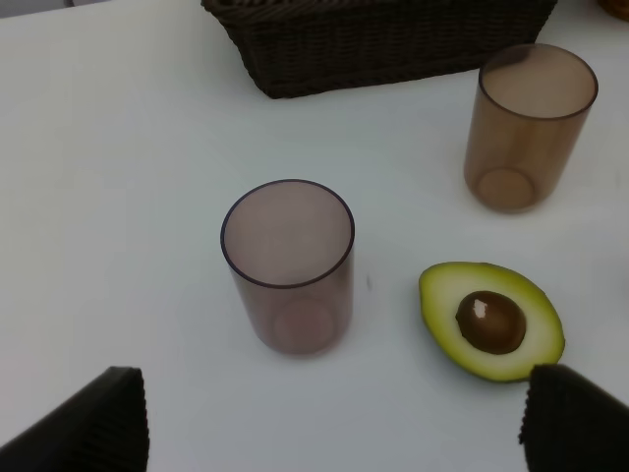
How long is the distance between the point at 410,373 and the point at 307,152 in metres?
0.20

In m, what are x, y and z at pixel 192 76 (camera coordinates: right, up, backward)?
(-0.111, 0.143, -0.546)

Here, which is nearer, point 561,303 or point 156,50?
point 561,303

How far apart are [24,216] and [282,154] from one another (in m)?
0.20

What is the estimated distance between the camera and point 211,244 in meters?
0.44

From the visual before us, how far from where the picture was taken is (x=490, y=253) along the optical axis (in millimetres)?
420

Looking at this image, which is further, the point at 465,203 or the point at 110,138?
the point at 110,138

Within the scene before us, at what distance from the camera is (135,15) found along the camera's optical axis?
60.3 centimetres

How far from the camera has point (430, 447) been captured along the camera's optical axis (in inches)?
13.64

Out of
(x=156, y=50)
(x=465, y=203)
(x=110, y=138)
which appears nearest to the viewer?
(x=465, y=203)

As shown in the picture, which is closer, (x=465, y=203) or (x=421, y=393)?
(x=421, y=393)

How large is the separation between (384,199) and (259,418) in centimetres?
18.6

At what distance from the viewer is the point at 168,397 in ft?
1.23

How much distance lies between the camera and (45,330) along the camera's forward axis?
15.94 inches

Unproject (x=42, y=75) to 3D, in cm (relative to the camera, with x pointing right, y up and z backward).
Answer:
(-25.1, 14.6, -55.8)

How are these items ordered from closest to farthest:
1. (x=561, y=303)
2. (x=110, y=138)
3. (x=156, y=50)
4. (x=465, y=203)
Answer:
(x=561, y=303) < (x=465, y=203) < (x=110, y=138) < (x=156, y=50)

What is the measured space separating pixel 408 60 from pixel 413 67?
1.1 centimetres

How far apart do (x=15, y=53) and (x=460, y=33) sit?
16.33 inches

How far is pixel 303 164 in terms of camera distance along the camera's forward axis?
1.568 feet

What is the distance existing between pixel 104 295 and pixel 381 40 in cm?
28.7

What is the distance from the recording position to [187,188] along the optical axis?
1.544 ft

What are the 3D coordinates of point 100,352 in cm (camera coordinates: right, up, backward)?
(-13.9, -7.8, -39.4)

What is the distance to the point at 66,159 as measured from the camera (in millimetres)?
495
